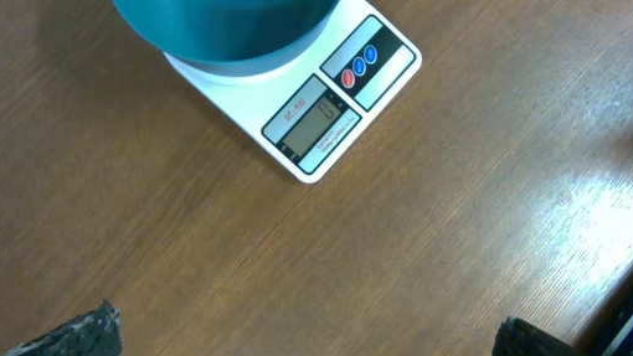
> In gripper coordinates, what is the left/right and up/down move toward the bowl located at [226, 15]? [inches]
Aligning the claw with the bowl located at [226, 15] in the gripper's frame takes 2.8 inches left and 2.3 inches up.
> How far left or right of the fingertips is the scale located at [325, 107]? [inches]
In the left-right direction, the scale located at [325, 107] is displaced from the claw by 0.4 inches right.
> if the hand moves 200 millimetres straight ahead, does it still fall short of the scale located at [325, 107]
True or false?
True
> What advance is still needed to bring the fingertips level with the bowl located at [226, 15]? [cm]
The fingertips would draw even with the bowl located at [226, 15] after a forward move of 28.4 centimetres.
